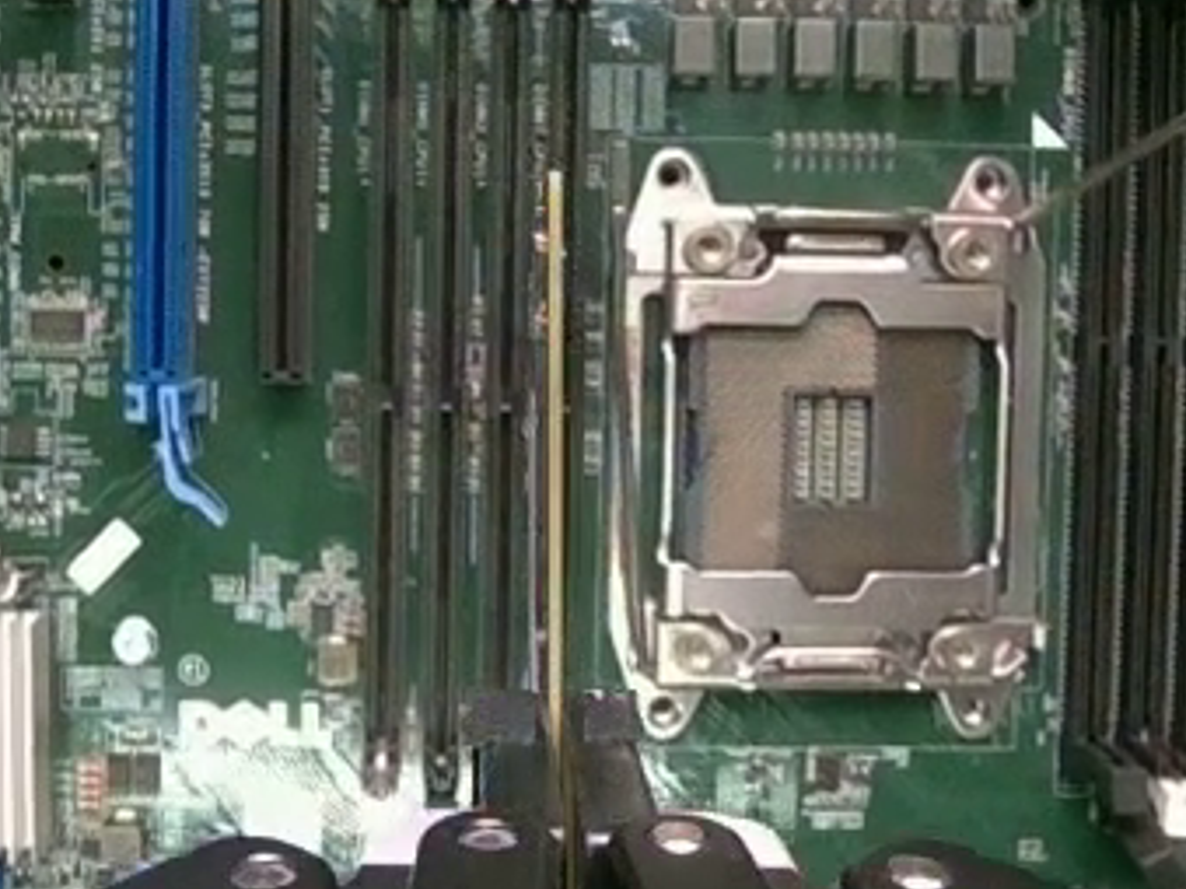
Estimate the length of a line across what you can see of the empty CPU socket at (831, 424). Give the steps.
Actual size ≈ 8.4 cm
Edge pixels: (825, 691), (836, 212)
Apparent size = √((836 − 825)² + (691 − 212)²) = 479 px
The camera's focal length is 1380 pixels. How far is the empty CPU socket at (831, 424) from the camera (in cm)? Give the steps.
Distance = focal length × actual size / apparent size = 1380 × 8.4 / 479 = 24.2 cm
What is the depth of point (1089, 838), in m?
0.25
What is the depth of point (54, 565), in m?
0.24
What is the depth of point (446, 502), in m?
0.24
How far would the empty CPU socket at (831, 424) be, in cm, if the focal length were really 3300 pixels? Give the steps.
Distance = focal length × actual size / apparent size = 3300 × 8.4 / 479 = 57.9 cm
